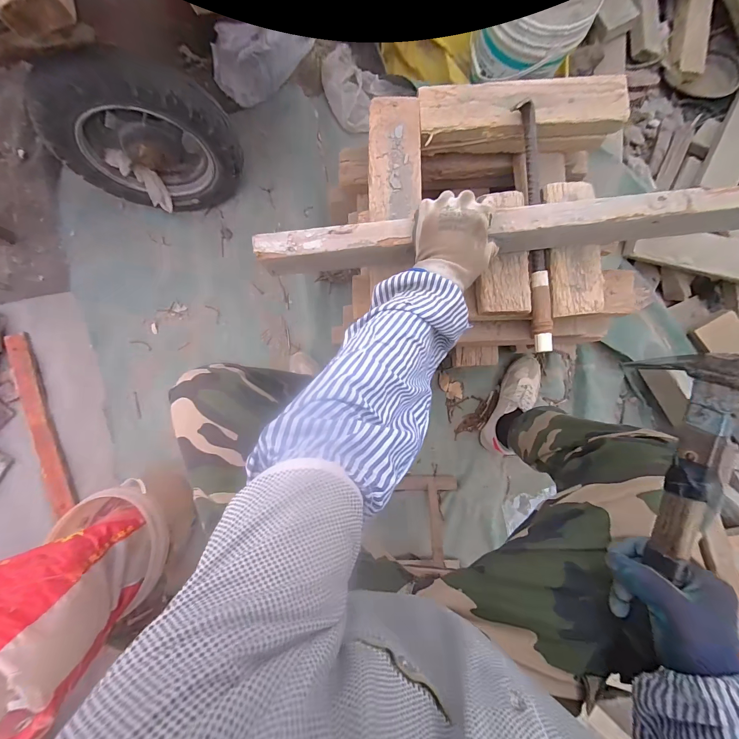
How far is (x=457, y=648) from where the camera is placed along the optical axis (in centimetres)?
24.3

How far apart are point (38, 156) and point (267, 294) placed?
811mm

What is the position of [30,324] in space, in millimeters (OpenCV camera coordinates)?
(-933, -124, 908)

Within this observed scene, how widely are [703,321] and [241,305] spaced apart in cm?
122.3

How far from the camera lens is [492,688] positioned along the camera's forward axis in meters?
0.20

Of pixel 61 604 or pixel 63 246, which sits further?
pixel 63 246

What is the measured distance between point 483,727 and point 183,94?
3.192ft

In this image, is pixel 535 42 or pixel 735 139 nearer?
pixel 535 42

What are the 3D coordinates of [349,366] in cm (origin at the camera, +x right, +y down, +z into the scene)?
(-1.8, -0.3, 30.3)

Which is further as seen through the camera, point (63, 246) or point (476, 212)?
point (63, 246)

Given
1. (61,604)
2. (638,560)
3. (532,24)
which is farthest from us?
(532,24)

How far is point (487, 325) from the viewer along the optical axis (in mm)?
648

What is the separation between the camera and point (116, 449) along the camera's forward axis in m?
0.90

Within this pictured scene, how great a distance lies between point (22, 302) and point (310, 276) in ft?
2.63

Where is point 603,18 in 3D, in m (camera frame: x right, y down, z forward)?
(0.647, -0.969, 0.911)

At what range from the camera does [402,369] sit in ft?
1.12

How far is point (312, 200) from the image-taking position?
940mm

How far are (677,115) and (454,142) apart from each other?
889mm

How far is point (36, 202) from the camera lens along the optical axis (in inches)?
38.23

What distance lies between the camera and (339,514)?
0.23 meters

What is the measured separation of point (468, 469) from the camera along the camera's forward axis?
86.2 centimetres

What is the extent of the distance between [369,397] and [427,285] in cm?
17.3

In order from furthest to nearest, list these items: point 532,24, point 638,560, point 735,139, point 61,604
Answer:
point 735,139, point 532,24, point 61,604, point 638,560
